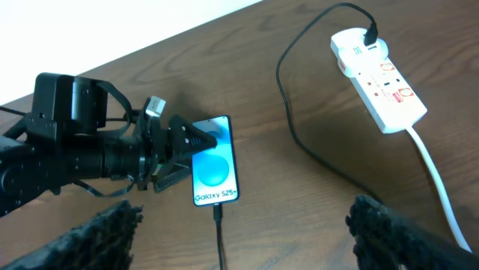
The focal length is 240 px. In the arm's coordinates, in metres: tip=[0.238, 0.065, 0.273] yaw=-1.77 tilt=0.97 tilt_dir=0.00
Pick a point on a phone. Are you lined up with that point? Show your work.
Phone: pixel (215, 162)
Spot straight below the gripper: (296, 256)
Error right in the image ≈ -0.121 m
Error up in the image ≈ 0.146 m
Image right, in the arm's axes = (cos(yaw), sin(yaw)) = (cos(-1.77), sin(-1.77)) = (-0.198, -0.980)
Image up, in the arm's axes = (-sin(yaw), cos(yaw)) = (0.980, -0.198)
Move = error right · image right + error up · image up = -0.121 · (-0.198, -0.980) + 0.146 · (0.980, -0.198) = (0.167, 0.090) m
Target = tip + move = (0.238, 0.065) + (0.167, 0.090) = (0.405, 0.155) m
Length of the move = √(0.167² + 0.090²) = 0.190 m
Lined up (within 0.02 m)? 0.190 ≥ 0.02, so no
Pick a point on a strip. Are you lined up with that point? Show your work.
Strip: pixel (378, 75)
Spot straight below the gripper: (296, 256)
Error right in the image ≈ 0.159 m
Error up in the image ≈ 0.252 m
Image right, in the arm's axes = (cos(yaw), sin(yaw)) = (cos(-1.77), sin(-1.77)) = (-0.198, -0.980)
Image up, in the arm's axes = (-sin(yaw), cos(yaw)) = (0.980, -0.198)
Move = error right · image right + error up · image up = 0.159 · (-0.198, -0.980) + 0.252 · (0.980, -0.198) = (0.215, -0.206) m
Target = tip + move = (0.238, 0.065) + (0.215, -0.206) = (0.453, -0.141) m
Length of the move = √(0.215² + (-0.206)²) = 0.298 m
Lined up (within 0.02 m)? 0.298 ≥ 0.02, so no
